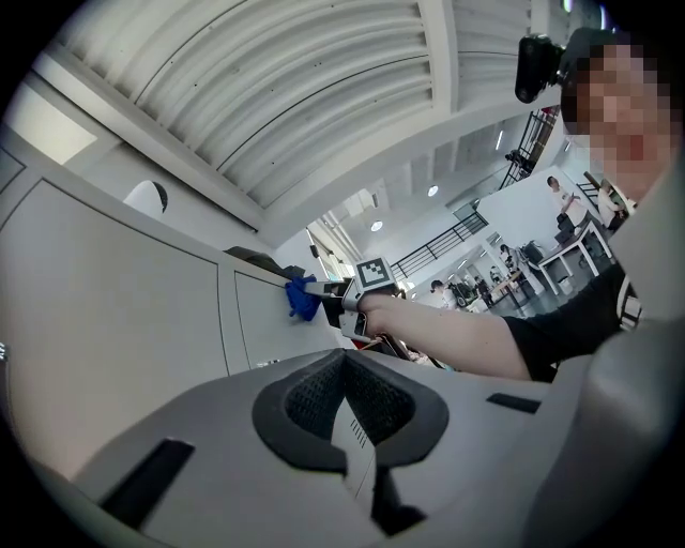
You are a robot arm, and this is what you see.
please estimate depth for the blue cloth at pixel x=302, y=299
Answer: The blue cloth at pixel x=302, y=299 sits 33.9 centimetres from the camera.
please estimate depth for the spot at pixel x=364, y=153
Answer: The spot at pixel x=364, y=153 sits 103.1 centimetres from the camera.
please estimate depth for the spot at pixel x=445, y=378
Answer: The spot at pixel x=445, y=378 sits 6.4 centimetres from the camera.
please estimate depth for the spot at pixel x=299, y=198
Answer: The spot at pixel x=299, y=198 sits 113.2 centimetres from the camera.
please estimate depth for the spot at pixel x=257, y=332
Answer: The spot at pixel x=257, y=332 sits 21.5 centimetres from the camera.
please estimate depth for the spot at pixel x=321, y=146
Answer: The spot at pixel x=321, y=146 sits 103.2 centimetres from the camera.
